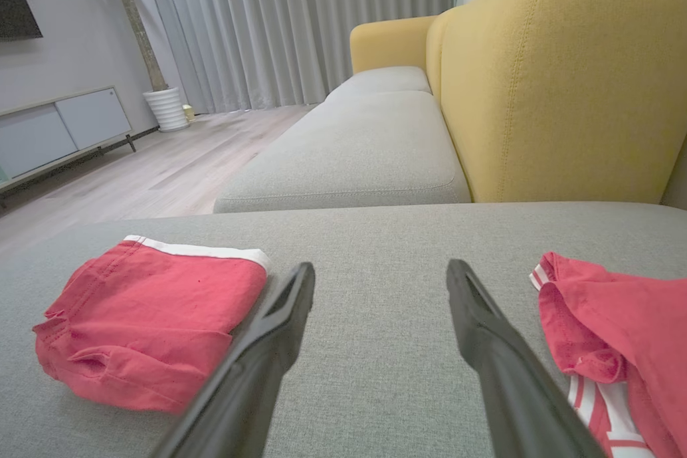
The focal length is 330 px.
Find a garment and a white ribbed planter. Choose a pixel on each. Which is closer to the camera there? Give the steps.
Garment: pixel (149, 307), depth ≈ 26.9 cm
White ribbed planter: pixel (164, 100), depth ≈ 300.6 cm
Comparison: 26.9 < 300.6
Answer: garment
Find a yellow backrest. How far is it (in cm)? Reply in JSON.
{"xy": [575, 54], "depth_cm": 44.2}
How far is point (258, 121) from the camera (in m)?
3.11
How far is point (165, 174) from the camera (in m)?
1.99
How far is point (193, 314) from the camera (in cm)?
26.8
